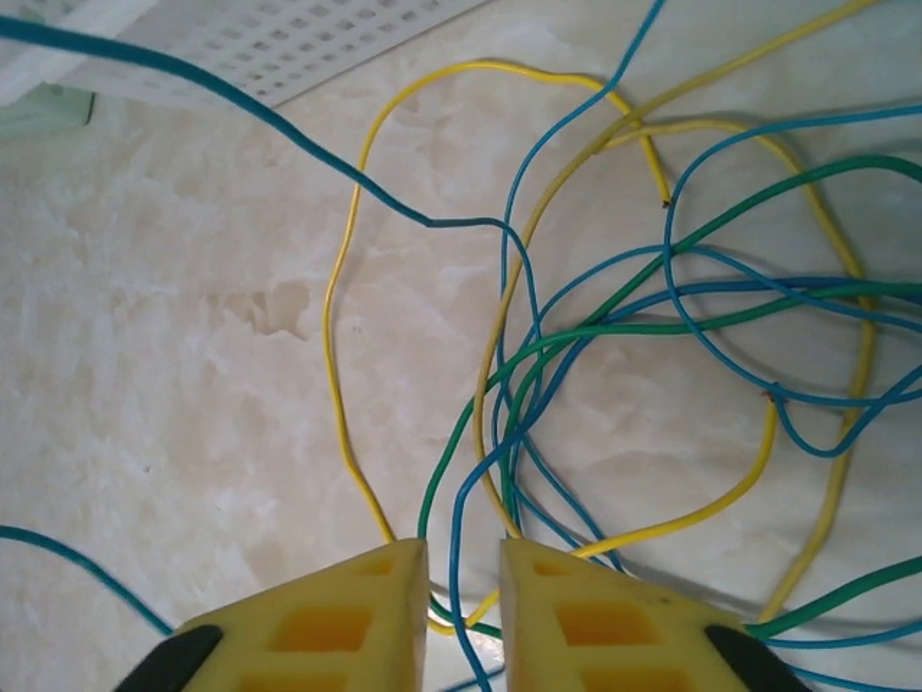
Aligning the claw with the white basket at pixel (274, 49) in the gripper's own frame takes 7.2 cm left and 8.3 cm up.
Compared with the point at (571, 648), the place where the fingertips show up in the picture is higher.
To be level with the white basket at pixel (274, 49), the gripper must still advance 17.7 cm.
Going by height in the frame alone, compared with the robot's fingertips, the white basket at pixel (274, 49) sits higher.
